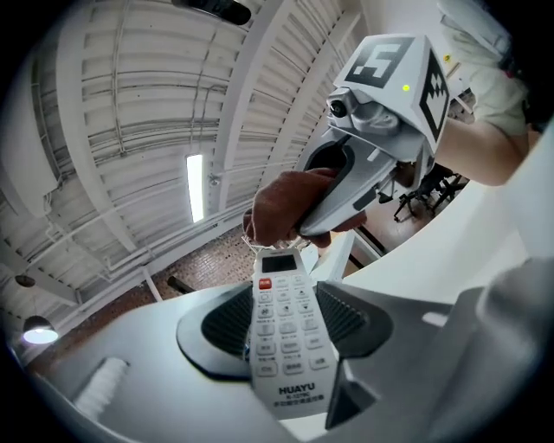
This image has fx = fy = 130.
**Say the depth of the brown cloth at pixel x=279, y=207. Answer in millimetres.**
110 millimetres

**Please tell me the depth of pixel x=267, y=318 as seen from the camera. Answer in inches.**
2.9 inches

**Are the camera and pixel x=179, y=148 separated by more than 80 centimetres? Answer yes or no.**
yes

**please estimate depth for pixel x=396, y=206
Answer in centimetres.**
193.4 centimetres

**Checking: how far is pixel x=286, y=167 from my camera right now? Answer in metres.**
4.279 metres

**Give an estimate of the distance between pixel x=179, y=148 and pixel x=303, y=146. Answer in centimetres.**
377.1 centimetres

